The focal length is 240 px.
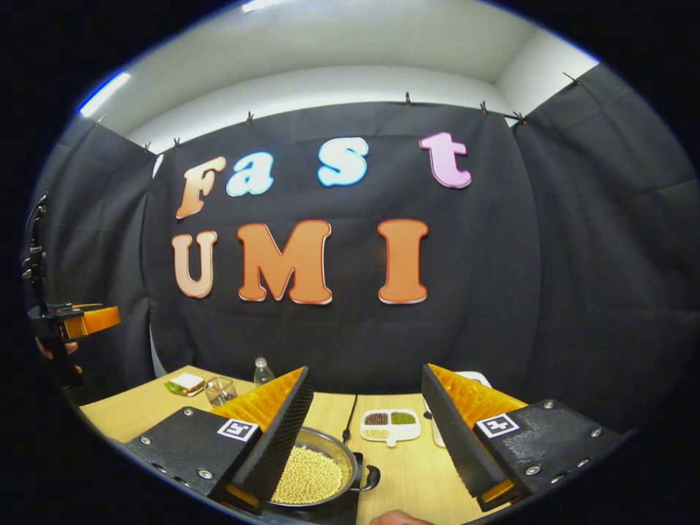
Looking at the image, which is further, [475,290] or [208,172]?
[208,172]

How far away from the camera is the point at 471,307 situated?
66.0 cm

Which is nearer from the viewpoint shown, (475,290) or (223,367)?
(475,290)

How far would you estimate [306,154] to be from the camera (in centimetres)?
74.9

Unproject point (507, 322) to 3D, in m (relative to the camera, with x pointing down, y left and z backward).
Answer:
(0.229, -0.529, -0.637)

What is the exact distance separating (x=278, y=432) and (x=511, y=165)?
101.2cm

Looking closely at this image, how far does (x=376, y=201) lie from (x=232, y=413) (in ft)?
2.304

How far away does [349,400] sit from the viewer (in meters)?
0.656

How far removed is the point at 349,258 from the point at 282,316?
0.314 metres

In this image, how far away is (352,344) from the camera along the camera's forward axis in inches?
28.23

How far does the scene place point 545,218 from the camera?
607mm

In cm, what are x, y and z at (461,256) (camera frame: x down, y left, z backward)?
(-2.3, -34.3, -66.9)

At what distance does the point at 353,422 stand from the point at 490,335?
53.7 centimetres

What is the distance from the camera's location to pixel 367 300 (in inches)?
27.79

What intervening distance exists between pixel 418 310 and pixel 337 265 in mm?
298

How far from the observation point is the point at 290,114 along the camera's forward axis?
2.620ft

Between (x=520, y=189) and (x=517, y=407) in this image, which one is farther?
(x=520, y=189)

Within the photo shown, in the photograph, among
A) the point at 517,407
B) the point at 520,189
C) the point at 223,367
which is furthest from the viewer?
the point at 223,367

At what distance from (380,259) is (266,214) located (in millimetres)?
415

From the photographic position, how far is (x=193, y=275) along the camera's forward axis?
2.552 feet

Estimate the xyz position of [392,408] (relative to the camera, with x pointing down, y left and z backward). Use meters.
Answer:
(0.502, -0.121, -0.573)

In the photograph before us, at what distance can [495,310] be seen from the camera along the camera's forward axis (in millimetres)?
647

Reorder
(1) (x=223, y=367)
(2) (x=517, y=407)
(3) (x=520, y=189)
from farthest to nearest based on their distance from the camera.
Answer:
1. (1) (x=223, y=367)
2. (3) (x=520, y=189)
3. (2) (x=517, y=407)
